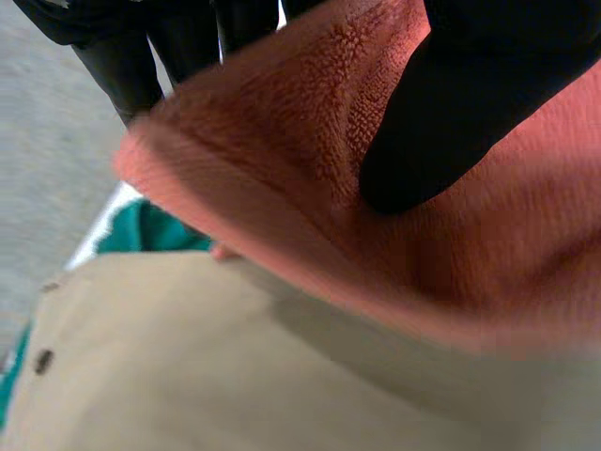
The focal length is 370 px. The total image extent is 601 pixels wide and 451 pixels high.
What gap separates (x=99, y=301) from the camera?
26.1 centimetres

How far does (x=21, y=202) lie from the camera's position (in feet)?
1.748

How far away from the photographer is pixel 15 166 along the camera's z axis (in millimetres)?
516

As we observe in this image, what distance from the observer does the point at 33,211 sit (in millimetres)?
545

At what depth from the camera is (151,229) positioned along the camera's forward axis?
33.6 centimetres

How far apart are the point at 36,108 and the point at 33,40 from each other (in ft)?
0.286

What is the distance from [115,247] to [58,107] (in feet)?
1.088

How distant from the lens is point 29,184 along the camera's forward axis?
1.750 feet

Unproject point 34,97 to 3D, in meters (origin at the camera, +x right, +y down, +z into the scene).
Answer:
(-0.371, -0.183, 0.508)

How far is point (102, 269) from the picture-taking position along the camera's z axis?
29.0cm

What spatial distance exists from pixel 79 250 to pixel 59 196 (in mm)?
93

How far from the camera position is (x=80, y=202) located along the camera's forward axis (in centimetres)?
58.2

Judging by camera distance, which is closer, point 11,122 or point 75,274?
point 75,274

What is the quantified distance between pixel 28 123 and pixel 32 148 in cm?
3.5

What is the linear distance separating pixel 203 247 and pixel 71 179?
38.0 cm

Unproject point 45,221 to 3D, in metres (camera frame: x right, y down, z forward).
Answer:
(-0.392, -0.011, 0.560)

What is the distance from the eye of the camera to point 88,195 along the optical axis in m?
0.587

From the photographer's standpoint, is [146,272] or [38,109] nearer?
[146,272]

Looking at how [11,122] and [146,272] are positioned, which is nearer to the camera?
[146,272]

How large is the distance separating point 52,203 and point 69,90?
17.0 cm

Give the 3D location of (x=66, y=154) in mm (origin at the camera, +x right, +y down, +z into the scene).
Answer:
(-355, -112, 552)
